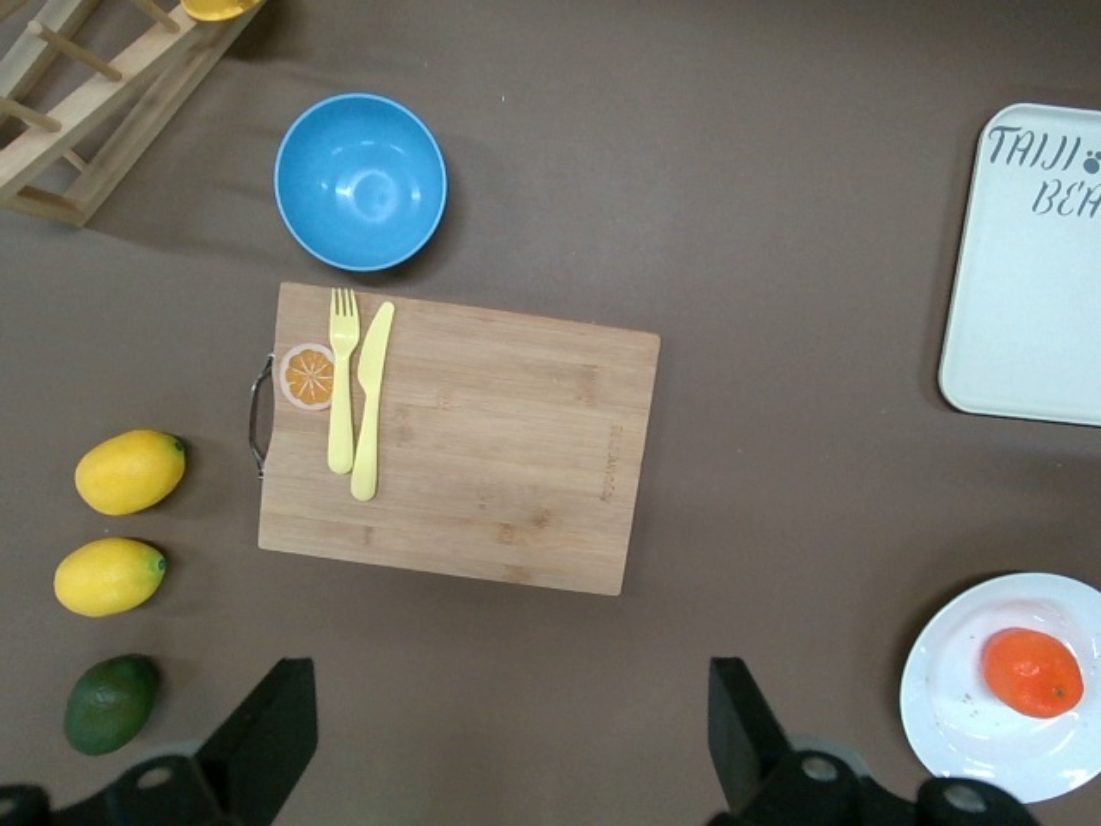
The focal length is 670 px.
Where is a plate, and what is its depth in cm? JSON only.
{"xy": [965, 732], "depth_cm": 63.0}
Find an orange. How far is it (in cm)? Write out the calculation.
Location: (1029, 670)
Edge pixels: (1002, 702), (1062, 642)
Span in the image = √((1062 − 1002)² + (702 − 642)²) = 85 px
Physical span ≈ 7.6 cm
Depth = focal length × physical span / span in the image = 670 × 7.6 / 85 = 59.9 cm
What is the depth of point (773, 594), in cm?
61.9
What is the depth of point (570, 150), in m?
0.569
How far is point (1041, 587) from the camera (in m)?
0.606
